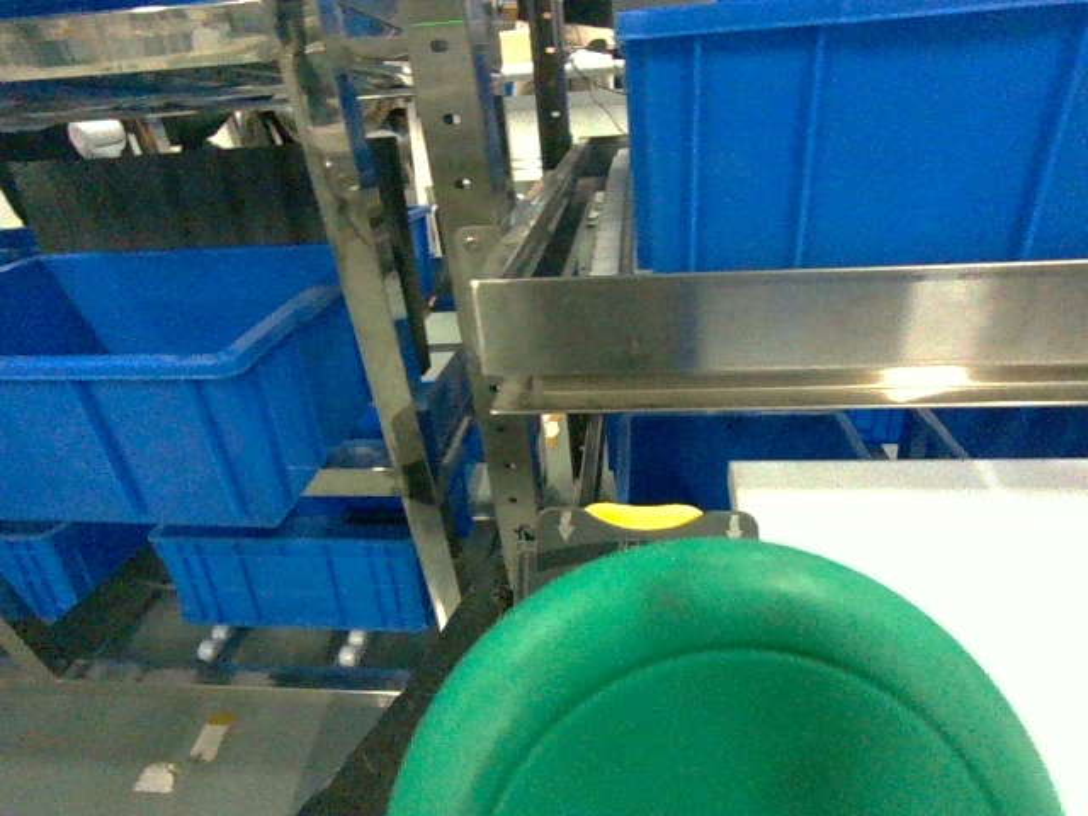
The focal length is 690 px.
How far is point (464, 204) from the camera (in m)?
0.56
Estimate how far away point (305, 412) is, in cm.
64.3
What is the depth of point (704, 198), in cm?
44.4
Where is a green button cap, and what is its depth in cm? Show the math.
Pixel: (731, 682)
Edges: (447, 677), (988, 677)
Size in pixels = 988 - 447 = 541 px
Actual size: about 6.3 cm
Depth = focal length * actual size / size in pixels = 690 * 6.3 / 541 = 8.0 cm
